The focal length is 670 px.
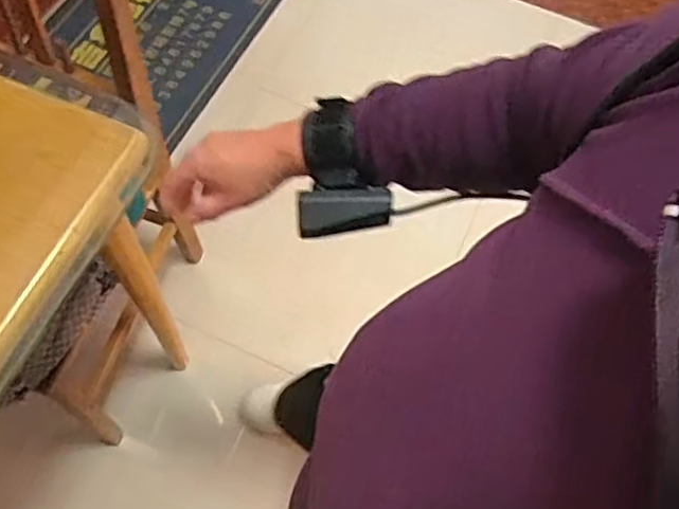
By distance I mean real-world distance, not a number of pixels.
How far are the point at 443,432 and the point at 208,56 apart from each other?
5.237 feet

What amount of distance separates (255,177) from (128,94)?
19.81 inches

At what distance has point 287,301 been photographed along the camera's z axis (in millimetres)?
1404

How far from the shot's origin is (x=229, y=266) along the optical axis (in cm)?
142.3

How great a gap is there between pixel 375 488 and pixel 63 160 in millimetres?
516

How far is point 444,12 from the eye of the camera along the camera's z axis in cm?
190.5

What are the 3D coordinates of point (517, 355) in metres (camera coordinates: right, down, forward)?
(0.065, 0.036, 0.249)

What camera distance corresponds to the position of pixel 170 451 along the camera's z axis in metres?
1.354

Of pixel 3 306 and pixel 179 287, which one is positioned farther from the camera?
pixel 179 287

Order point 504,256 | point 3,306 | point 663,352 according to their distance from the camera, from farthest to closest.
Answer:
point 3,306 → point 504,256 → point 663,352

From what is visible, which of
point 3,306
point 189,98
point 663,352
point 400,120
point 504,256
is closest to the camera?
point 663,352

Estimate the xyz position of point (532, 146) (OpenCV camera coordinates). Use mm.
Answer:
(126, -71, 436)

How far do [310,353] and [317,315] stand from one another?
0.256 ft

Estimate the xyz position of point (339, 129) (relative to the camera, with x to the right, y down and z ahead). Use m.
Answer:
(0.000, -0.089, 0.472)

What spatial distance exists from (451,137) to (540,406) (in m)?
0.256

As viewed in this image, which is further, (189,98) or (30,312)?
(189,98)

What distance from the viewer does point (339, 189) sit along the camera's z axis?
0.484 meters

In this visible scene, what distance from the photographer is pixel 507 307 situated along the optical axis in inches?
10.13

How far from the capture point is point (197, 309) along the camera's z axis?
1.431 m

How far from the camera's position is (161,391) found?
134.7cm

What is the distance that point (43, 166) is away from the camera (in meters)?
0.658

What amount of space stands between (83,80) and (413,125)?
670 millimetres

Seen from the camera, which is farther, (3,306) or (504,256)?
(3,306)
